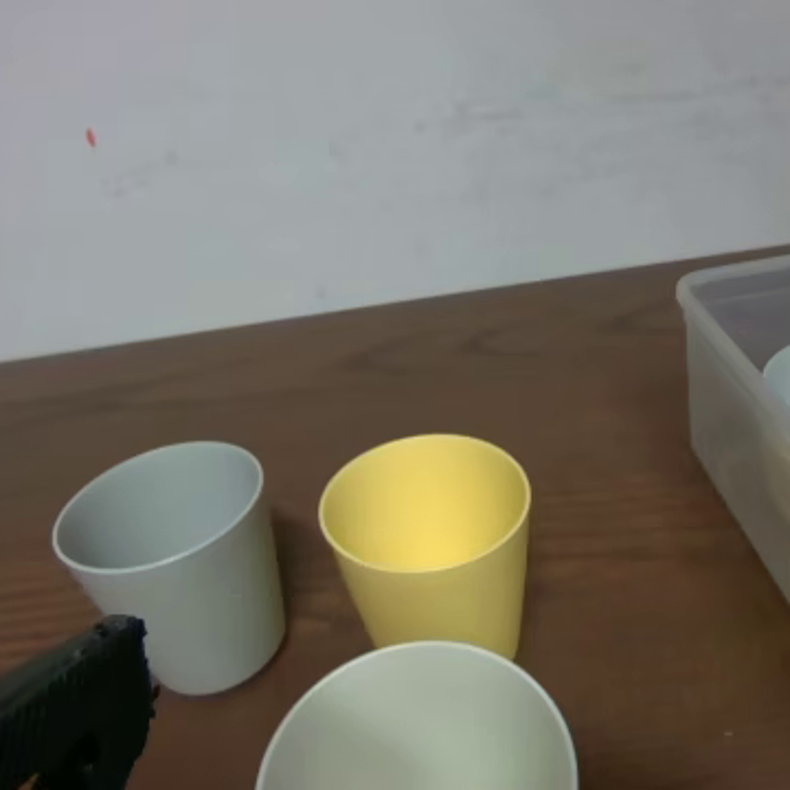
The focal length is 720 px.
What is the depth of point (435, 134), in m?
0.528
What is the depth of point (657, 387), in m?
0.455
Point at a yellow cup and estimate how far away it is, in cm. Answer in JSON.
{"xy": [422, 508], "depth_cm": 30.0}
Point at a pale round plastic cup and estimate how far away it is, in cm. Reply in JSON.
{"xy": [198, 551], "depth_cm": 24.7}
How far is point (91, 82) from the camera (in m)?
0.484
